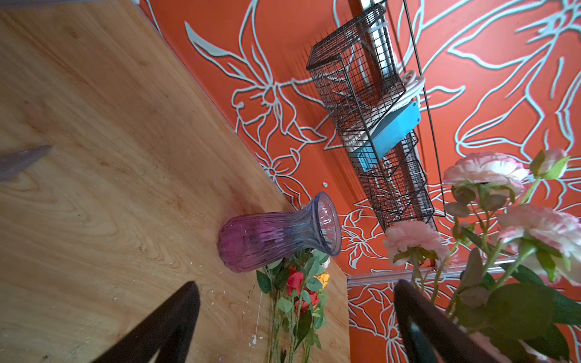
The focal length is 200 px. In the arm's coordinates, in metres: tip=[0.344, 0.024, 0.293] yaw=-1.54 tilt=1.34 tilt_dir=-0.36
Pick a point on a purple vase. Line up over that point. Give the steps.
Purple vase: at (259, 238)
Where the gripper would land: (60, 324)
Offset right in the image ≈ 0.175 m
Offset up in the image ≈ 0.120 m
Image right, in the arm's axes = (cos(yaw), sin(yaw)) = (cos(-1.54), sin(-1.54)) = (0.031, -1.000)
Image up, in the arm's axes = (-sin(yaw), cos(yaw)) = (1.000, 0.031)
Move = offset right × image right + offset up × image up = 0.175 × (0.031, -1.000) + 0.120 × (1.000, 0.031) = (0.125, -0.171) m
New position = tip + move = (0.344, 0.024) + (0.125, -0.171) = (0.469, -0.147) m
Length of the move = √(0.125² + (-0.171)²) = 0.212 m
Lined up before moving (within 0.02 m)? 0.212 ≥ 0.02, so no
